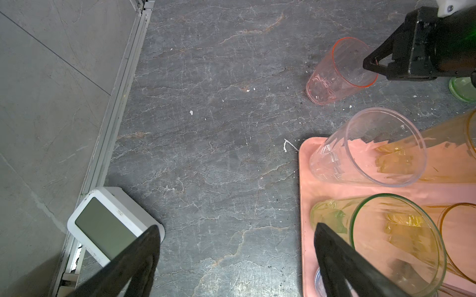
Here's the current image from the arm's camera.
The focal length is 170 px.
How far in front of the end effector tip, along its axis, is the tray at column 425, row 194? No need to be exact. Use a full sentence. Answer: To be level with the tray at column 425, row 194, the gripper must still advance 6 in.
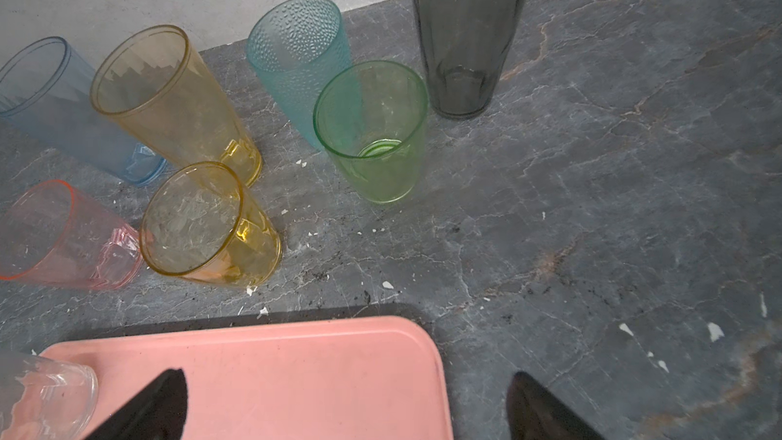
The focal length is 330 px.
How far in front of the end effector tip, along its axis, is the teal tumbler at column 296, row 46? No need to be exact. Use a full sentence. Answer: To be level with the teal tumbler at column 296, row 46, the gripper must still advance 10 in.
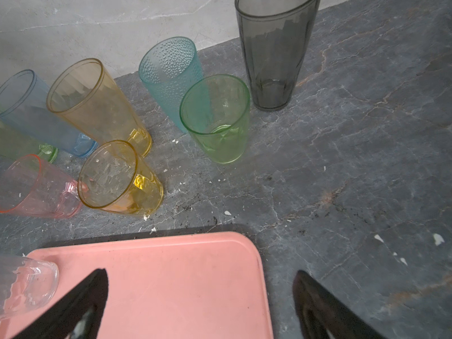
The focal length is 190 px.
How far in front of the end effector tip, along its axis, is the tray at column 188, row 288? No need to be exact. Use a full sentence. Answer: To be level with the tray at column 188, row 288, the gripper must still advance 3 in.
